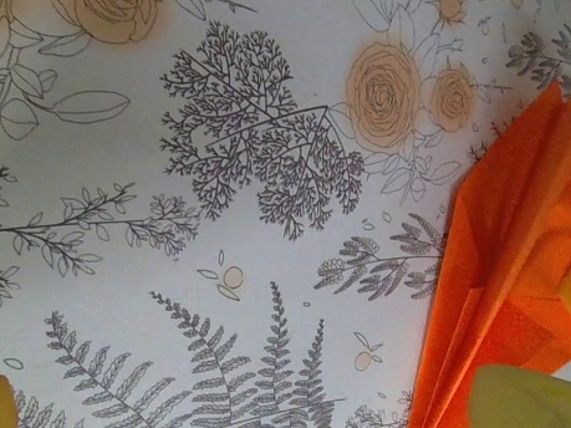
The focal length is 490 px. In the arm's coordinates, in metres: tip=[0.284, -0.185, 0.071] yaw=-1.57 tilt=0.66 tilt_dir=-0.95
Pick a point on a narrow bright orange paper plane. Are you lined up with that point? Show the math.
Narrow bright orange paper plane: at (541, 203)
Where the gripper would land if lowered straight down: (135, 322)
Error right in the image ≈ 0.173 m
Error up in the image ≈ 0.029 m
Image right, in the arm's axes = (cos(yaw), sin(yaw)) = (cos(-1.57), sin(-1.57)) = (0.001, -1.000)
Image up, in the arm's axes = (-sin(yaw), cos(yaw)) = (1.000, 0.001)
Move = error right * image right + error up * image up = 0.173 * (0.001, -1.000) + 0.029 * (1.000, 0.001) = (0.029, -0.173) m
New position = tip + move = (0.284, -0.185) + (0.029, -0.173) = (0.313, -0.358) m
Distance to move = sqrt(0.029^2 + (-0.173)^2) = 0.175 m
Lined up (within 0.02 m)? 0.175 >= 0.02, so no
